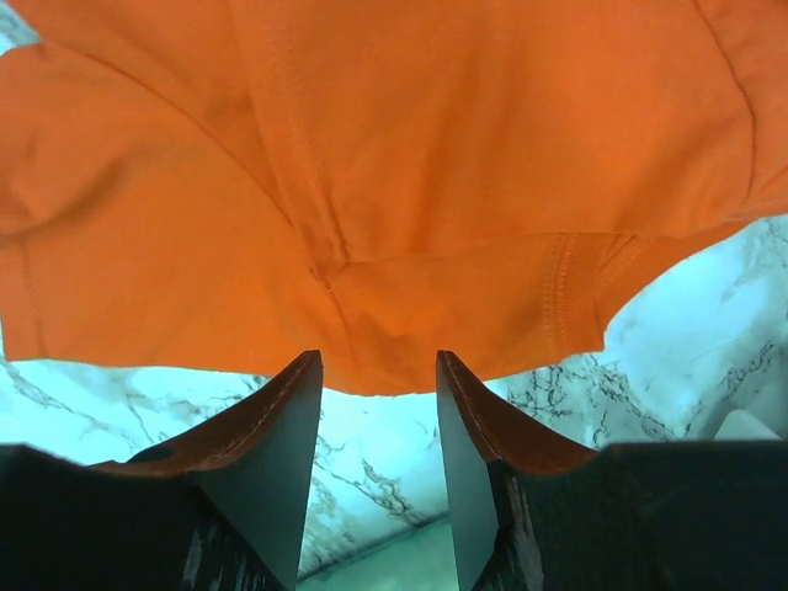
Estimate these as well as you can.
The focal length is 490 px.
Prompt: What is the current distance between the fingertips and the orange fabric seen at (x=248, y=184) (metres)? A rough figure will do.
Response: Estimated at 0.10 meters.

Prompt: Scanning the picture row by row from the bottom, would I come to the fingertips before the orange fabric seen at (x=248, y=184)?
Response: Yes.

